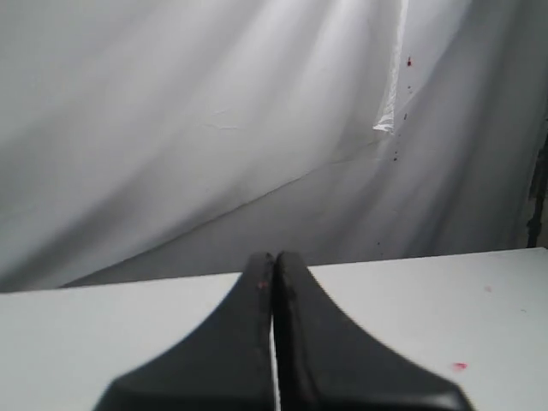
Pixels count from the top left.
Prompt: Let me check the distance from pixel <328, 123> to pixel <99, 368>. In metres, please.
Response: ~0.714m

Prompt: Is pixel <328, 123> more distant from the camera than 0.5m? Answer yes or no.
Response: Yes

Prompt: Of the two, pixel <396, 348> and pixel <67, 45>, which one is farther back?
Response: I'd go with pixel <67, 45>.

